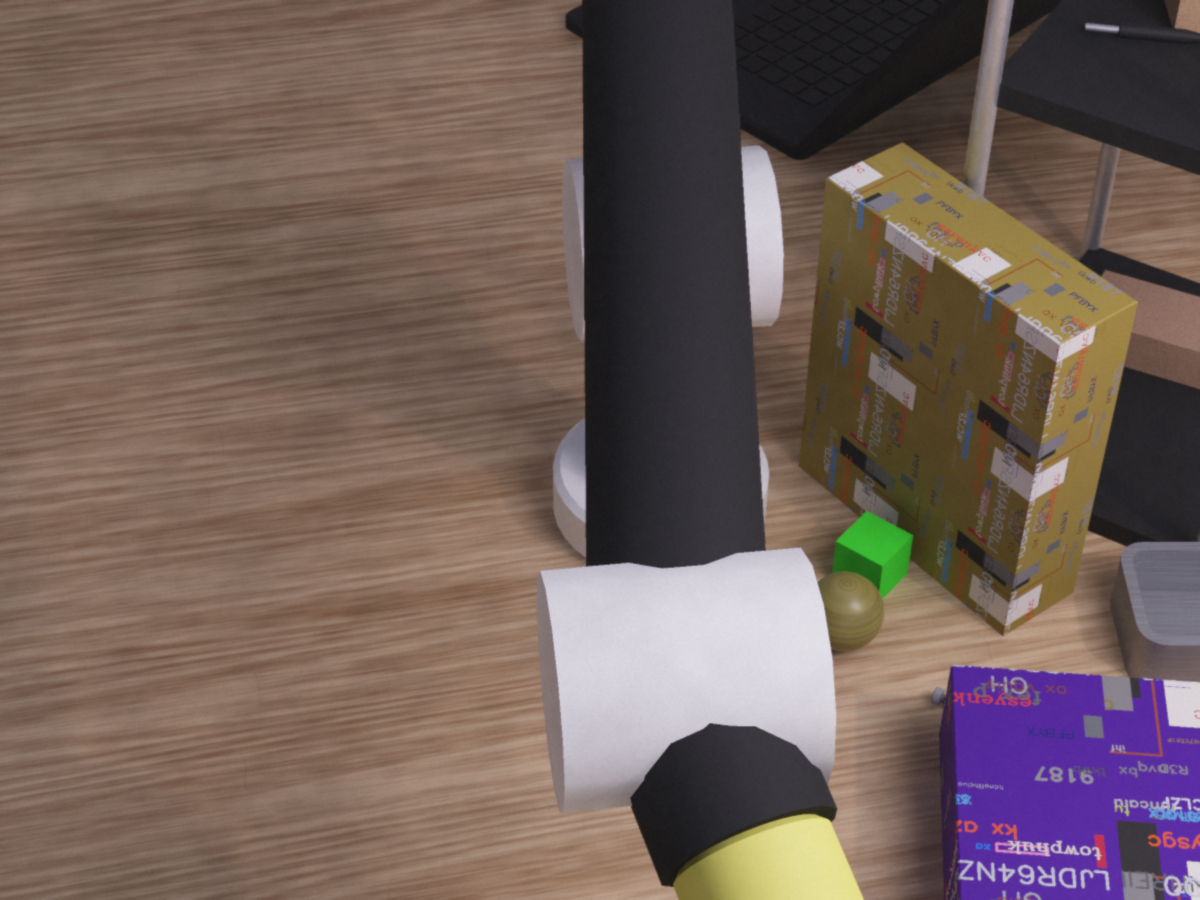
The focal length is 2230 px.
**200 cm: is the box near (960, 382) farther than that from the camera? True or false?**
False

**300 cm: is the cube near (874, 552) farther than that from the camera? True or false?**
False

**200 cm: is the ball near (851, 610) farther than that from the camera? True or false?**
False

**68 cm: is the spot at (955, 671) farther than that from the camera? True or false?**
True

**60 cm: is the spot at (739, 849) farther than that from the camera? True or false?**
True

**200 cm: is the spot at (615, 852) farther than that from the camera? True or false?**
False

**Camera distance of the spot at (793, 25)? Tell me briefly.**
164.4 cm or so.

